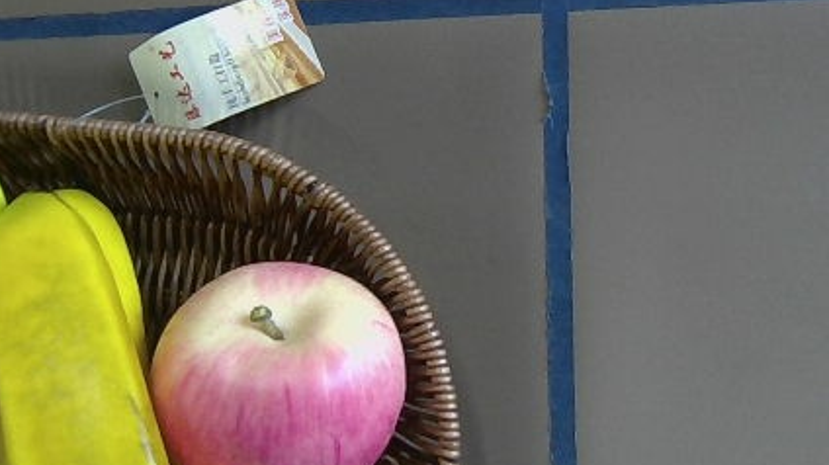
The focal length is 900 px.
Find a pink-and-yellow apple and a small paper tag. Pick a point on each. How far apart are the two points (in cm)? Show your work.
Pink-and-yellow apple: pixel (278, 387), depth ~ 27.6 cm
Small paper tag: pixel (223, 61), depth ~ 36.2 cm
Offset across the image ~ 12.0 cm
Depth offset = 36.2 - 27.6 = 8.6 cm
Total distance = sqrt(offset across the image**2 + depth offset**2) = sqrt(12.0**2 + 8.6**2) = 14.8 cm
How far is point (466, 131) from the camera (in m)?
0.36
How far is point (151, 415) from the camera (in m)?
0.27
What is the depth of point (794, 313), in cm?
34.0
